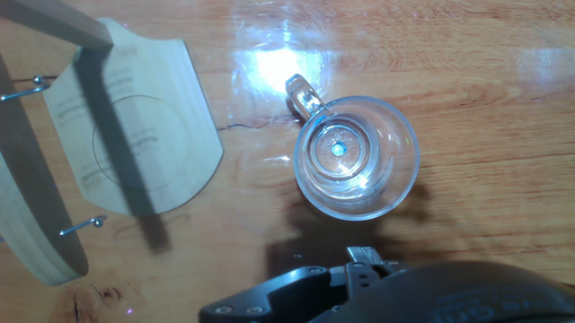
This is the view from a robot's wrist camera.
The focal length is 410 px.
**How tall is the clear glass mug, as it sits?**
0.128 m.

